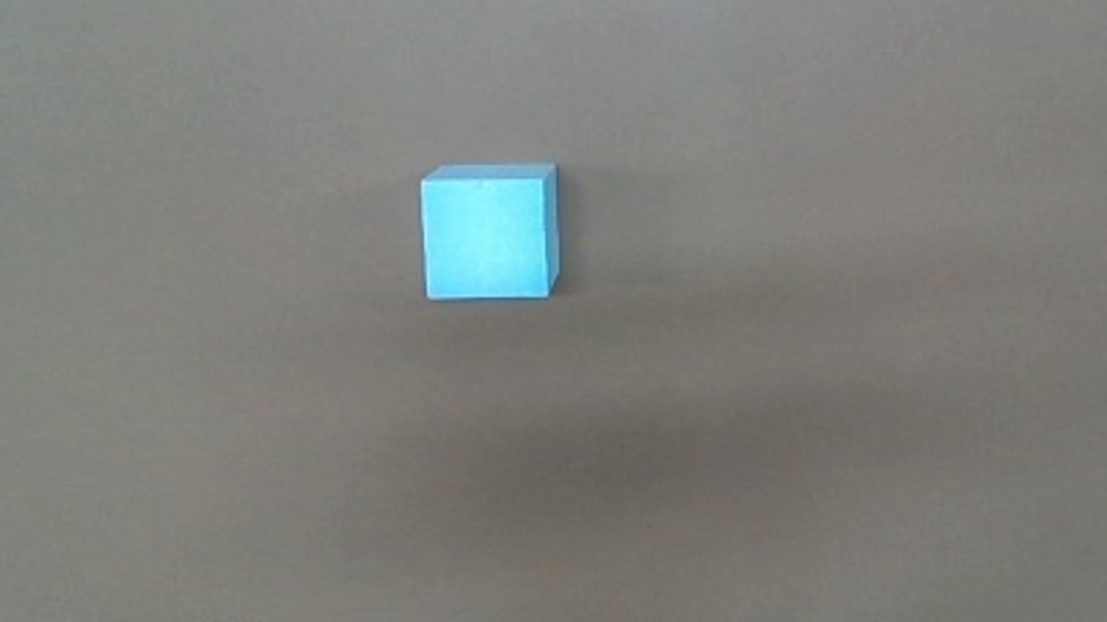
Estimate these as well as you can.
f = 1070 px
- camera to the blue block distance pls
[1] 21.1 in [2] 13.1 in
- 1
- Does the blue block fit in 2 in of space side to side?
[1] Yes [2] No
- 2
